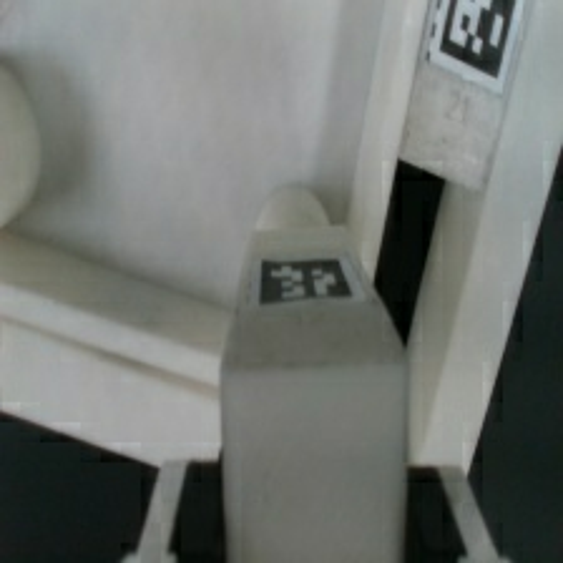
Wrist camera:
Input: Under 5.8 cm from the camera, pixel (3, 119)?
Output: No.
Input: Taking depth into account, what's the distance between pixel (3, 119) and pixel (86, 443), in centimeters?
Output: It's about 8.6 cm.
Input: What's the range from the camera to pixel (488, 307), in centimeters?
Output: Around 14.0 cm.
